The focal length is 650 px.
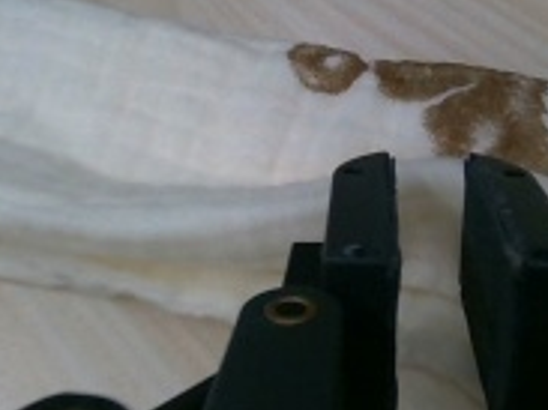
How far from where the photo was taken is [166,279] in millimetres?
124

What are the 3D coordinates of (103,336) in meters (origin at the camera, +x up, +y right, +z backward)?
(-0.024, -0.030, -0.125)

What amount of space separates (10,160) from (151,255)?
0.04 metres

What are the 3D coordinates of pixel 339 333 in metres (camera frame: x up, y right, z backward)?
(-0.013, 0.007, -0.066)

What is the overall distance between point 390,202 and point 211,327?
50 mm

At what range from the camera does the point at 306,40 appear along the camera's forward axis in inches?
6.67

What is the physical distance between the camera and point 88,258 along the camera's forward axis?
0.427 ft

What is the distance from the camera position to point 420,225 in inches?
4.30

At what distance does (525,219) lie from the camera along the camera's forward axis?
7.6 cm

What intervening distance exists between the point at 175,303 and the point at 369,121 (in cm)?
4.9

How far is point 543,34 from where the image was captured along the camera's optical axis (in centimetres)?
15.6

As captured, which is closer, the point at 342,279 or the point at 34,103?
the point at 342,279

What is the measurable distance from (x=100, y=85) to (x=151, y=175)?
0.03 meters

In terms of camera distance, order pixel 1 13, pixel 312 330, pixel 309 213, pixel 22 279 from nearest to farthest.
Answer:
pixel 312 330, pixel 309 213, pixel 22 279, pixel 1 13

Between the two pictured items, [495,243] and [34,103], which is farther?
[34,103]

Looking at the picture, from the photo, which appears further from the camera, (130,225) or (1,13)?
(1,13)

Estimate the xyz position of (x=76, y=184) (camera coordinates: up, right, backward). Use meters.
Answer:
(0.005, -0.039, -0.139)

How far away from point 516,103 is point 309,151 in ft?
0.13

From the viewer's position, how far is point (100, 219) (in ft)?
0.41

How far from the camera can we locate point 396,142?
120mm

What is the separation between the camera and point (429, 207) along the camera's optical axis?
0.356 ft

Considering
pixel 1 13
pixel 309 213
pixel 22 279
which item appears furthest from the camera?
pixel 1 13

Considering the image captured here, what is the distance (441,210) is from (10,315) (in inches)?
3.71
